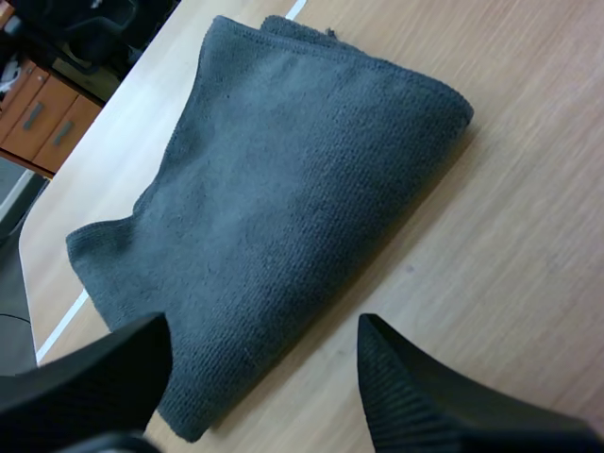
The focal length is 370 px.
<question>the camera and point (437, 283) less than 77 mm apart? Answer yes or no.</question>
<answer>No.</answer>
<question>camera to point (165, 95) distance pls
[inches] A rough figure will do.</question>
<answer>15 in.</answer>
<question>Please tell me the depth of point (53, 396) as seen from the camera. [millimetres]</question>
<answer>68 mm.</answer>
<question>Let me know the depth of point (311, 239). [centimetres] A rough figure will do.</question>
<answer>18 cm.</answer>
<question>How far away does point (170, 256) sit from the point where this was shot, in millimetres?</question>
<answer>234 mm.</answer>
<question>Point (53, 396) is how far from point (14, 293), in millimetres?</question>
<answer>2427 mm.</answer>
